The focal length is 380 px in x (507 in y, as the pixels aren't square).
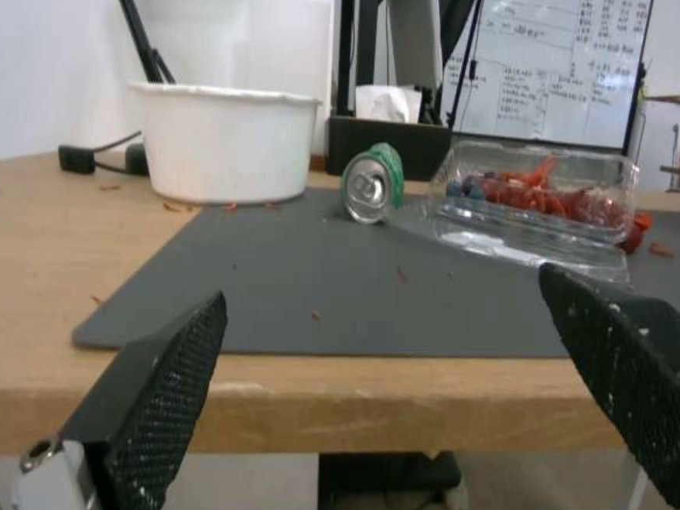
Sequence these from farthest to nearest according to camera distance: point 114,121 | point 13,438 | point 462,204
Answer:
1. point 114,121
2. point 462,204
3. point 13,438

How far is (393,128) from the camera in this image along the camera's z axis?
67.4 cm

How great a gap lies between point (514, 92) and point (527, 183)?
96.32 inches

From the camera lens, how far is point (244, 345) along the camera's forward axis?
178 millimetres

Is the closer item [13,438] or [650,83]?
[13,438]

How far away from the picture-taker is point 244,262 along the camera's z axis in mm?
270

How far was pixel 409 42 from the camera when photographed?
1.436 m

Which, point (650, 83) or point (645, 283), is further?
point (650, 83)

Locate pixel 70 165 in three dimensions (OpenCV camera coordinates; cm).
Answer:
(-36.9, -9.2, 52.0)

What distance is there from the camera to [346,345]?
184mm

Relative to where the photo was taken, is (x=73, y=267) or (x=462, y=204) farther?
(x=462, y=204)

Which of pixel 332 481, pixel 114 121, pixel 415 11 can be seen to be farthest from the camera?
pixel 415 11

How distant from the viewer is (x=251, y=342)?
0.181 metres

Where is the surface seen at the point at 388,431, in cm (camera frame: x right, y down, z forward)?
(2.1, 5.7, 16.0)

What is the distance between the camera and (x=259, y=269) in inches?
10.24

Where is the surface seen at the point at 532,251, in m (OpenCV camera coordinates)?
(0.176, -0.002, 0.339)

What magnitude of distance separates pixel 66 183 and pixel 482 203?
0.488 meters

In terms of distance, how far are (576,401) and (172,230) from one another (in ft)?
1.004

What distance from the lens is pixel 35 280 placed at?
0.743ft

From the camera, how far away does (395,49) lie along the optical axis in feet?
5.235

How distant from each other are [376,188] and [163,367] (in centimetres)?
31.1

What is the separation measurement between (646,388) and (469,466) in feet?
4.360

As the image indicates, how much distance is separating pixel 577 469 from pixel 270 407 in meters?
1.494
